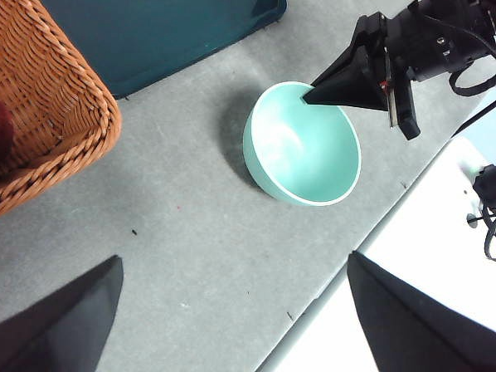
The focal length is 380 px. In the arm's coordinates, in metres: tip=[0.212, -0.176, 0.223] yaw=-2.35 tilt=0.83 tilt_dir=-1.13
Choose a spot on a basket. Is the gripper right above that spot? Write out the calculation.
Basket: at (21, 56)
Where the gripper would land: (149, 307)
Error right in the image ≈ -0.118 m
Error up in the image ≈ 0.177 m
Image right, in the arm's axes = (cos(yaw), sin(yaw)) = (cos(-2.35), sin(-2.35)) = (-0.703, -0.711)
Image up, in the arm's axes = (-sin(yaw), cos(yaw)) = (0.711, -0.703)
Move = error right × image right + error up × image up = -0.118 × (-0.703, -0.711) + 0.177 × (0.711, -0.703) = (0.209, -0.041) m
Target = tip + move = (0.212, -0.176) + (0.209, -0.041) = (0.421, -0.217) m
Distance to move = √(0.209² + (-0.041)²) = 0.213 m
Lined up (within 0.02 m)? 0.213 ≥ 0.02, so no
